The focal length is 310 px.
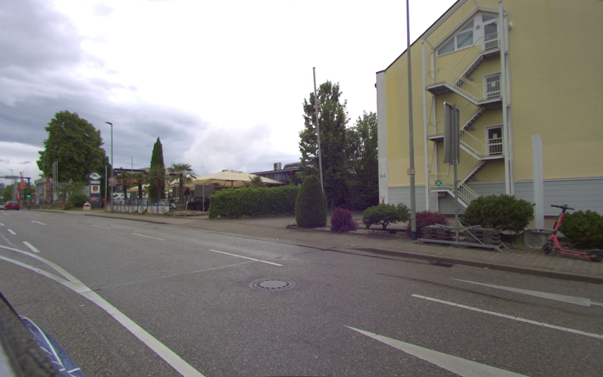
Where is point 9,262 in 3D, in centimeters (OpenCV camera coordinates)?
(-691, 175, 754)

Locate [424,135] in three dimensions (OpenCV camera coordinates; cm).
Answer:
(900, -358, 2209)

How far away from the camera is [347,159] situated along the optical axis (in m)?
31.9

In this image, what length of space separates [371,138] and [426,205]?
13.3 metres

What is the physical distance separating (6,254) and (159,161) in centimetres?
2108

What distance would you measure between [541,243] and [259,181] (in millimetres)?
21693

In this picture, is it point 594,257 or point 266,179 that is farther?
point 266,179

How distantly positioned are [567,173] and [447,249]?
43.9 feet

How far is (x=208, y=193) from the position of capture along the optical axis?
24.4 m

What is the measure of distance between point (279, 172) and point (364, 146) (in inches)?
398

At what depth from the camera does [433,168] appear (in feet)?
70.9

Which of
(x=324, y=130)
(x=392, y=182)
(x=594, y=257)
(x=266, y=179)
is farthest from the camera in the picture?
(x=266, y=179)

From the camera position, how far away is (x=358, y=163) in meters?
35.3

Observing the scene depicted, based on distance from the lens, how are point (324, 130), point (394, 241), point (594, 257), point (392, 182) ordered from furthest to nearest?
point (324, 130) → point (392, 182) → point (394, 241) → point (594, 257)

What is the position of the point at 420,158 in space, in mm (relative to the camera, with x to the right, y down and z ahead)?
(8759, -2010, 22292)

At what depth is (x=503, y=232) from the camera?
8491 millimetres

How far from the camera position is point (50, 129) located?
2292 inches

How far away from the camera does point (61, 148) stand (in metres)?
58.5

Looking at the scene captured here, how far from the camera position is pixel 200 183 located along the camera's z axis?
3016cm

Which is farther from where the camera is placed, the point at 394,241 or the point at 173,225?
the point at 173,225

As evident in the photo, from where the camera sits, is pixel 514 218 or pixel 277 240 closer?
pixel 514 218

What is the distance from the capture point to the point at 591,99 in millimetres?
16451

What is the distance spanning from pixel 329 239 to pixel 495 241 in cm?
528
